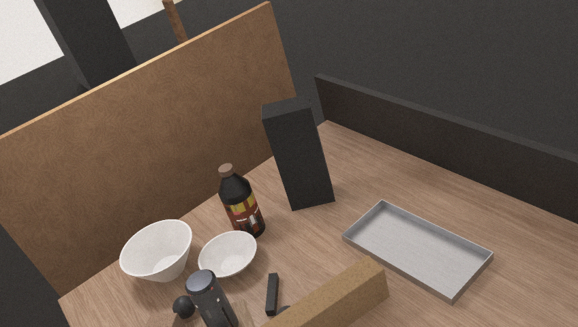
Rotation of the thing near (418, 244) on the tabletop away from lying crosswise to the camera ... 49 degrees
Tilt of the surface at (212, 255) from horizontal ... 45 degrees
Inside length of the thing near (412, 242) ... 9.7 inches
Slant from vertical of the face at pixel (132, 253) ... 30 degrees
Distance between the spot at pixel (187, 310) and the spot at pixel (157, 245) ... 8.3 inches
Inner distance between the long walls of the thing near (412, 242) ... 4.7 inches
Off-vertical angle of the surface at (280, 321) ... 90 degrees
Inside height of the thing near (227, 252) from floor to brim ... 1.4 inches
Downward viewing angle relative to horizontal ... 35 degrees
